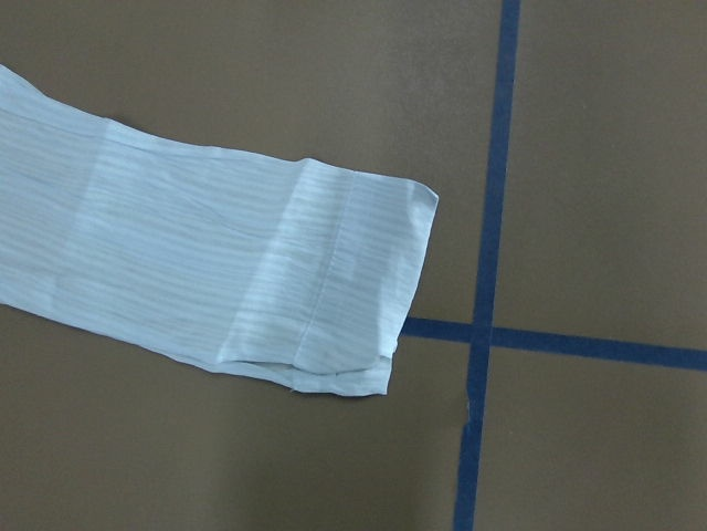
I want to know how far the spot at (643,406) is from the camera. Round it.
25 centimetres
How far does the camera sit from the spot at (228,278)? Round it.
28 centimetres
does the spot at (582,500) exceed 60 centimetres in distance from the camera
nope
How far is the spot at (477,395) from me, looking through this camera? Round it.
26 centimetres
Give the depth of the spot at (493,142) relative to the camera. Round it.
28 centimetres
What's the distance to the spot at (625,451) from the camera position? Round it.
25 centimetres
